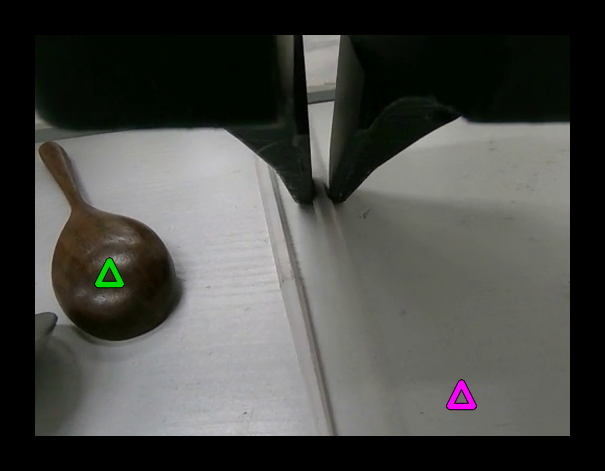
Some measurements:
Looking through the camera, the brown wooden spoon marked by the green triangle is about eleven centimetres away.
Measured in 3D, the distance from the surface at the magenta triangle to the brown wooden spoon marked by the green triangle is nine centimetres.
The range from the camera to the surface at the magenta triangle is eight centimetres.
